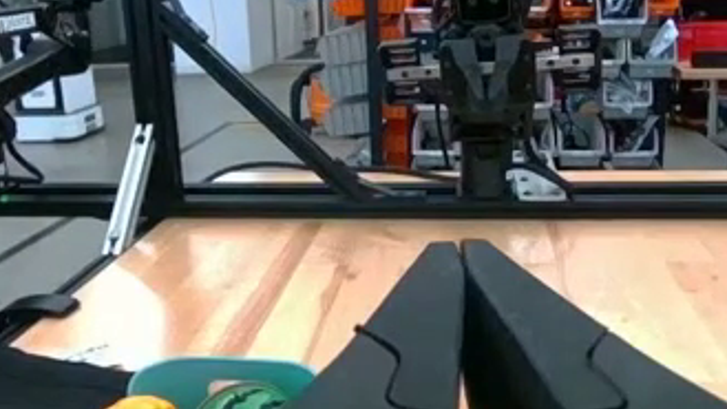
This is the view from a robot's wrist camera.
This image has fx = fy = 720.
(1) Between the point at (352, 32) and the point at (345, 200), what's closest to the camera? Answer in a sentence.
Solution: Of the point at (352, 32) and the point at (345, 200), nearest the camera position is the point at (345, 200).
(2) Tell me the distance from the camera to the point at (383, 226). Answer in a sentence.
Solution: The picture puts the point at (383, 226) at a depth of 0.75 m.
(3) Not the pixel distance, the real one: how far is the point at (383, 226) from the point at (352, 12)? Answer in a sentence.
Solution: The straight-line distance between the point at (383, 226) and the point at (352, 12) is 2.02 m.
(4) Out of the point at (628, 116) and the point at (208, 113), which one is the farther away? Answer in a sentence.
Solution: When the point at (628, 116) and the point at (208, 113) are compared by camera distance, the farther is the point at (208, 113).
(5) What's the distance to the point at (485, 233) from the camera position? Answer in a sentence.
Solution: From the viewpoint of this photo, the point at (485, 233) is 0.71 m away.
